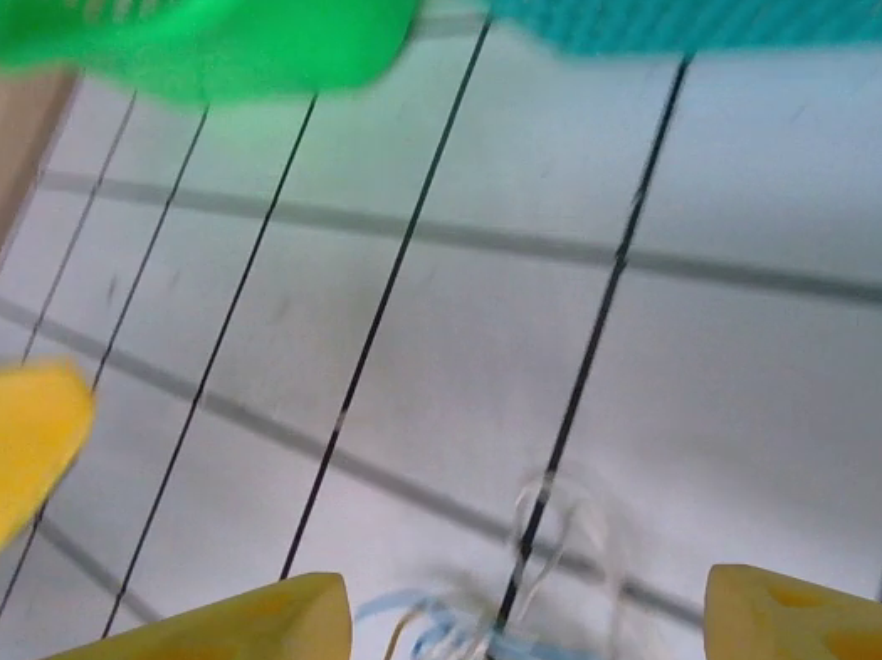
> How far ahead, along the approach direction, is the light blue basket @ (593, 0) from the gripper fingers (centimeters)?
The light blue basket @ (593, 0) lies ahead of the gripper tips, along the gripper axis, by 15.9 cm.
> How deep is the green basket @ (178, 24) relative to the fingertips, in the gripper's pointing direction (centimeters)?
Looking down the gripper's axis, the fingertips are behind the green basket @ (178, 24) by 19.7 cm.
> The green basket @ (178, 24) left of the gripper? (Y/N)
Y
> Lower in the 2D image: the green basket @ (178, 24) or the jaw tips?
The jaw tips are lower in the 2D image.
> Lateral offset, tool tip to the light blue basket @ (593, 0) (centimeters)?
Taken left-right from the claw, the light blue basket @ (593, 0) is located 2.3 cm right.
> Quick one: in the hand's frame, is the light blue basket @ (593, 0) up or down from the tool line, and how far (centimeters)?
The up/down move of the end effector in its own frame that lines it up with the light blue basket @ (593, 0) is 8.1 cm up.
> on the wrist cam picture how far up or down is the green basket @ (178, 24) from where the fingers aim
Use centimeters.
In the tool frame, the up-or-down offset from the tool line to the green basket @ (178, 24) is 7.5 cm up.
